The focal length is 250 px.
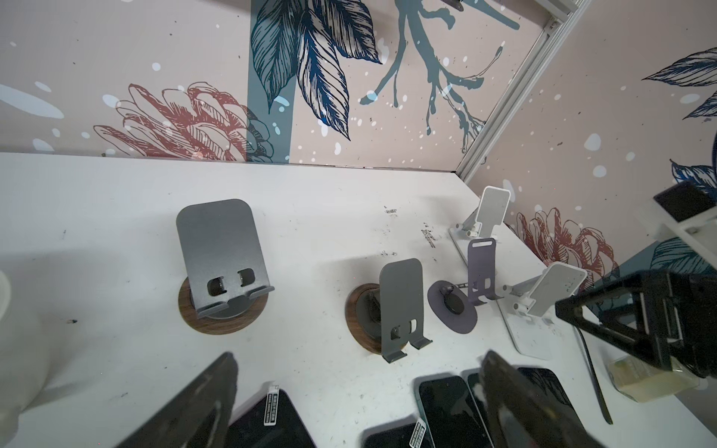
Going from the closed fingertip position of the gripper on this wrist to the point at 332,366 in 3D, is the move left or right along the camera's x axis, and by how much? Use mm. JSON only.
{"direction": "left", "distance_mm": 27}

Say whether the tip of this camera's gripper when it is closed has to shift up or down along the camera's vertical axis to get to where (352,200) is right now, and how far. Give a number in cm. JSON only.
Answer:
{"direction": "up", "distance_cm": 8.5}

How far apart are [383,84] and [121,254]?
0.522m

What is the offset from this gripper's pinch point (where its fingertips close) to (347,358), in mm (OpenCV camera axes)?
(-11, 102, 200)

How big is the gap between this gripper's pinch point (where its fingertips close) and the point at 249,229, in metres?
0.214

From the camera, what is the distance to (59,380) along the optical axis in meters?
0.207

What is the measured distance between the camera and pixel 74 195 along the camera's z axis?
1.059 feet

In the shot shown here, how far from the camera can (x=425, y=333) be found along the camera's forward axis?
35.1 centimetres

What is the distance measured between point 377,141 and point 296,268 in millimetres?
401

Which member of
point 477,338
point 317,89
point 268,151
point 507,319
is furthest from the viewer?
point 268,151

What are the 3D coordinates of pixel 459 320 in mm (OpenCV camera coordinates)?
(157, 147, 385)

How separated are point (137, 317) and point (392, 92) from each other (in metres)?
0.565

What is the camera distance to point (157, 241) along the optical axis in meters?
0.317

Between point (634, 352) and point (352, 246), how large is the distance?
0.322 meters

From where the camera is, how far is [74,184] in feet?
1.096

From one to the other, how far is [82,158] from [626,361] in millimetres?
875

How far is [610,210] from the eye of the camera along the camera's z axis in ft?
1.754

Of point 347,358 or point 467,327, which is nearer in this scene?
point 347,358

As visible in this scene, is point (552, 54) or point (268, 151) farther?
point (552, 54)

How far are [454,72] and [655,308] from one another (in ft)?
1.853

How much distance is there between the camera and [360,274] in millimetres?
385

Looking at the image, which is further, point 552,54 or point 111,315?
point 552,54

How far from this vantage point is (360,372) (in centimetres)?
28.7

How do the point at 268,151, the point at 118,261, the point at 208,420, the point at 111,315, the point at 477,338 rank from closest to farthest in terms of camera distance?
the point at 208,420
the point at 111,315
the point at 118,261
the point at 477,338
the point at 268,151

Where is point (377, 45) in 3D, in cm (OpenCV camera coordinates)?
(4.0, -31.6, 49.3)

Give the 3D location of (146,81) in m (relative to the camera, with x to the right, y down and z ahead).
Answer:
(-0.322, -0.195, 0.384)

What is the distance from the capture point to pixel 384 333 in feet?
0.928
